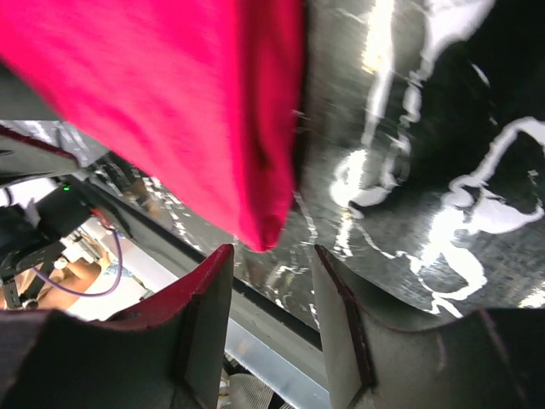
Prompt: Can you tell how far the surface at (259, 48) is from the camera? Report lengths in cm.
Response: The depth is 9.0 centimeters.

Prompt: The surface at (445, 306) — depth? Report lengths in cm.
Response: It's about 14.3 centimeters away.

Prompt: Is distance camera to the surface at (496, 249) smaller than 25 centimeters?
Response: yes

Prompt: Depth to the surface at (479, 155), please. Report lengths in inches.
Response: The camera is 3.5 inches from the surface at (479, 155).

